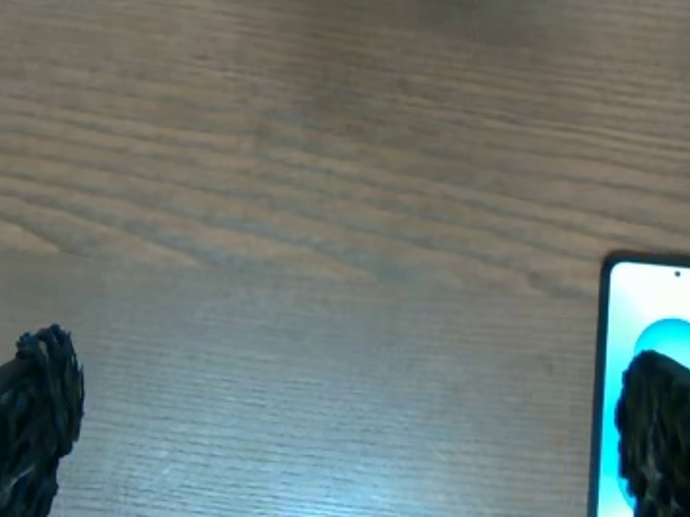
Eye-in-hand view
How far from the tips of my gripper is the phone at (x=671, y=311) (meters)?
0.287 m
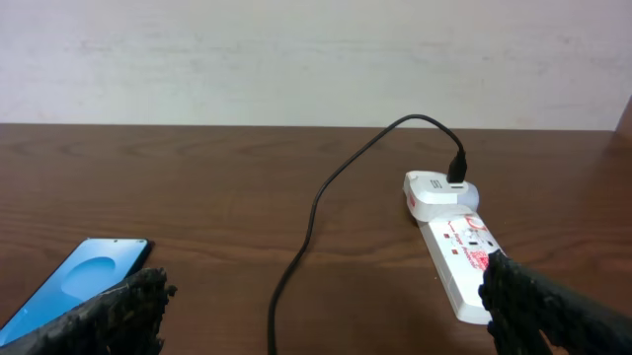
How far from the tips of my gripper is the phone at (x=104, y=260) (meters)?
0.302 m
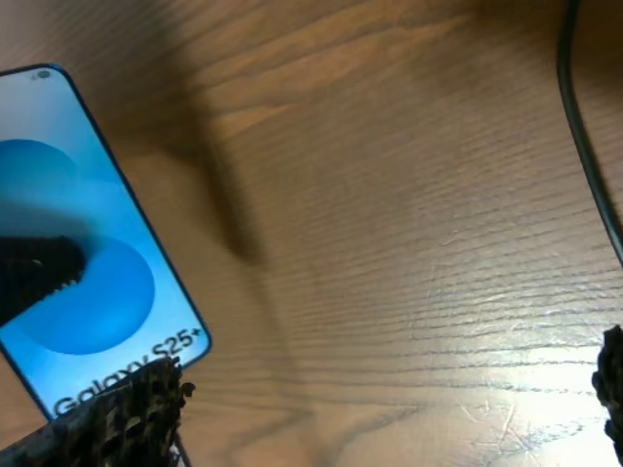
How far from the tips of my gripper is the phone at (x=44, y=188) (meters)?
0.173 m
